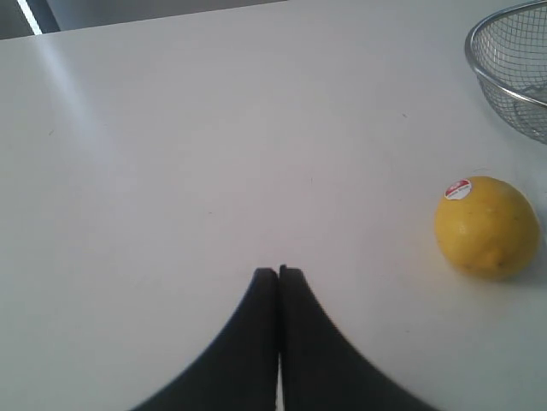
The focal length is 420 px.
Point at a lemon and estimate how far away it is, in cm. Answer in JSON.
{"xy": [487, 226], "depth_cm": 24.1}
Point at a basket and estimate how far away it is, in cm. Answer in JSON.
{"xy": [506, 46], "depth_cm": 41.0}
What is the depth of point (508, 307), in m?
0.252
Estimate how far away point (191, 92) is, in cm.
49.3
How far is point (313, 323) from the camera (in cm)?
8.6
